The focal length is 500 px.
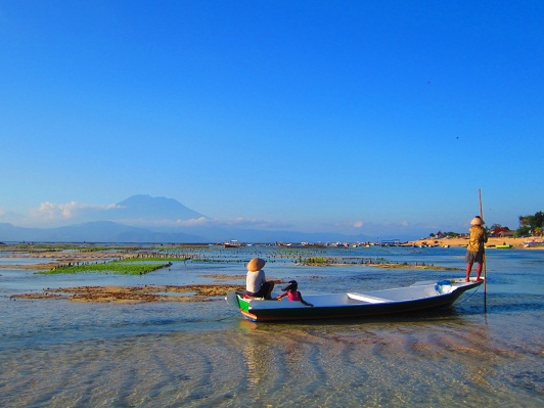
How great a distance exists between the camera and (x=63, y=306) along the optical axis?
20.0m

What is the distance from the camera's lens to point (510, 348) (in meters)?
13.0

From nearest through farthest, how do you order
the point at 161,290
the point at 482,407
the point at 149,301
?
the point at 482,407
the point at 149,301
the point at 161,290

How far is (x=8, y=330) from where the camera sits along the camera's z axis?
15.0 metres

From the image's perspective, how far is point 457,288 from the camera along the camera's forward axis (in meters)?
18.8

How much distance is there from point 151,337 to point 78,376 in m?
4.02

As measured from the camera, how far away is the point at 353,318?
56.6 ft

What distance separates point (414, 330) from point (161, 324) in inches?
318

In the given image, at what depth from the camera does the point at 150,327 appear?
15.8 m

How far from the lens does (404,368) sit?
10951 mm

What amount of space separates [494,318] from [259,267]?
332 inches

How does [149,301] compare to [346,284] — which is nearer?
[149,301]

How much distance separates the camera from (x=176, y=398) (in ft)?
29.3

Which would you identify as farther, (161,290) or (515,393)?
(161,290)

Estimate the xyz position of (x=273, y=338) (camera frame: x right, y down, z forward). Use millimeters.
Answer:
(42, 3872, 14284)

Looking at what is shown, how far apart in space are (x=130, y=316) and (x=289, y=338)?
21.6 feet

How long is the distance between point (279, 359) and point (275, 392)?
2543 mm

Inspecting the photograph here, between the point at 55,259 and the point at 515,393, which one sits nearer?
the point at 515,393

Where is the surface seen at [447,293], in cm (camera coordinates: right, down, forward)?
(649, 334, 1859)

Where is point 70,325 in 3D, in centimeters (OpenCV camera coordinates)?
(-650, 392, 1591)

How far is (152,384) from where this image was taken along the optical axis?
972 cm

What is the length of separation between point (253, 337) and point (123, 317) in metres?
5.67

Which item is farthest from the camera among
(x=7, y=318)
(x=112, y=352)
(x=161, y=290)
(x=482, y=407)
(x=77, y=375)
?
(x=161, y=290)
